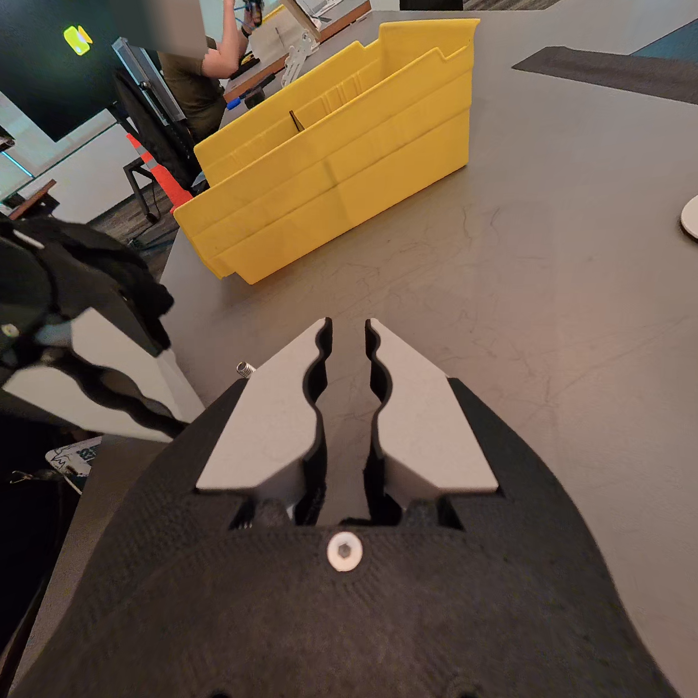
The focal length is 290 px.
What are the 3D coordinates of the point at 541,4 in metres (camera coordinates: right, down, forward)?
(1.615, -2.885, 2.453)

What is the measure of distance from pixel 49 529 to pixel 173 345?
18.4cm

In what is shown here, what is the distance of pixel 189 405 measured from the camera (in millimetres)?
191

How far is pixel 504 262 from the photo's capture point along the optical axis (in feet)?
0.702

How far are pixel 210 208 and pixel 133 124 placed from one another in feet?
11.485

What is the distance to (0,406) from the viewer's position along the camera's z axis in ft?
0.517

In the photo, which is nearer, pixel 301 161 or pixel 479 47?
pixel 301 161

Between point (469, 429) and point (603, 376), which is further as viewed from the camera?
point (603, 376)

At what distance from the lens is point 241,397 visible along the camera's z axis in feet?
0.283

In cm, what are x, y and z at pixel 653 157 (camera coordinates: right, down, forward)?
(22.3, -14.0, 21.4)

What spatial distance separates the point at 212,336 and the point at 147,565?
0.285 metres

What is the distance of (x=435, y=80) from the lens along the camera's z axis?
233mm

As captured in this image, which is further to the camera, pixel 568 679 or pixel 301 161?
pixel 301 161

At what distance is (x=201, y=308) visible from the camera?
0.352 meters

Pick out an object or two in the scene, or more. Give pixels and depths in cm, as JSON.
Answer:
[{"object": "yellow bin", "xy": [333, 166], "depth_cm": 25.9}]

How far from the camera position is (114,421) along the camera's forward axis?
176mm

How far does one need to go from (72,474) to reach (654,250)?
48.4 cm

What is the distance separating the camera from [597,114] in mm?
266
